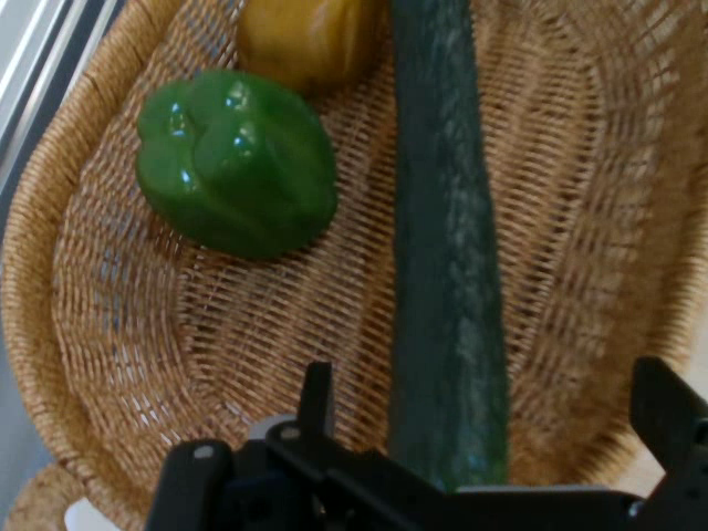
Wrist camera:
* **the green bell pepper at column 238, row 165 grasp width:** 8.8 cm
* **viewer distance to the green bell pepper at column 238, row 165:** 25.7 cm
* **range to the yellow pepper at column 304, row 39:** 31.0 cm
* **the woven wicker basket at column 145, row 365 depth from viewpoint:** 30.7 cm
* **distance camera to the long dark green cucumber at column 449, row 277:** 23.0 cm
